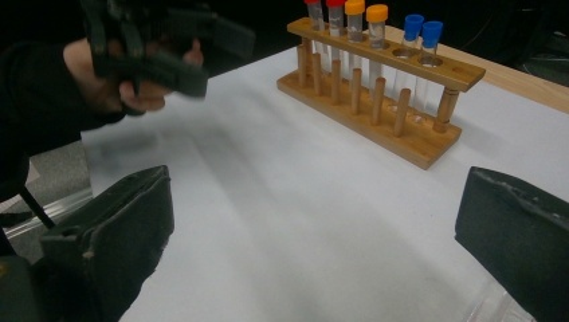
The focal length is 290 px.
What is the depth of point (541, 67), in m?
1.478
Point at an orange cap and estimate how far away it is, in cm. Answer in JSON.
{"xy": [376, 14], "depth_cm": 29.0}
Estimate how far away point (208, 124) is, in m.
0.395
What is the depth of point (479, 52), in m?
1.352
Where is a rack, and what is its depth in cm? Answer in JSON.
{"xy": [419, 141], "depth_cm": 30.8}
